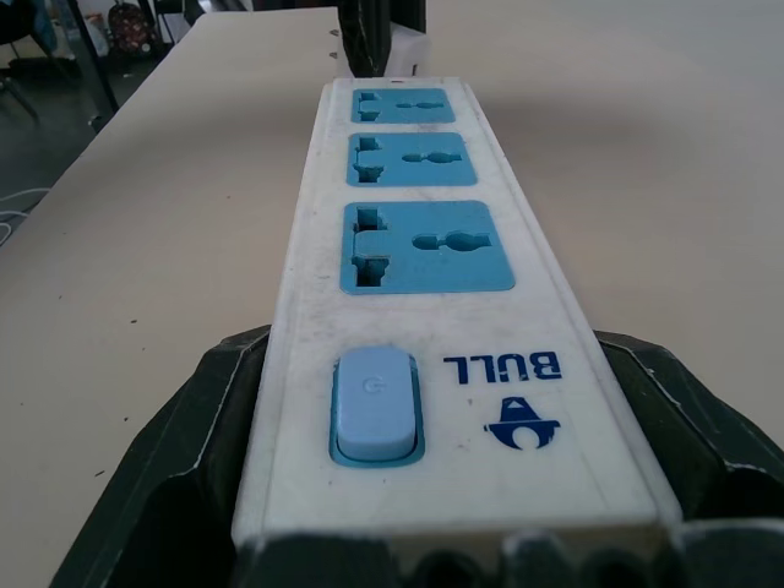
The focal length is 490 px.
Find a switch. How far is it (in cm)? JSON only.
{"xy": [374, 385], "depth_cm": 6.7}
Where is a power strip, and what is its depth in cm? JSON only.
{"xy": [442, 407], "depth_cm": 6.8}
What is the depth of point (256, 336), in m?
0.083
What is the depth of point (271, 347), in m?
0.076
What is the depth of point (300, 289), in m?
0.088
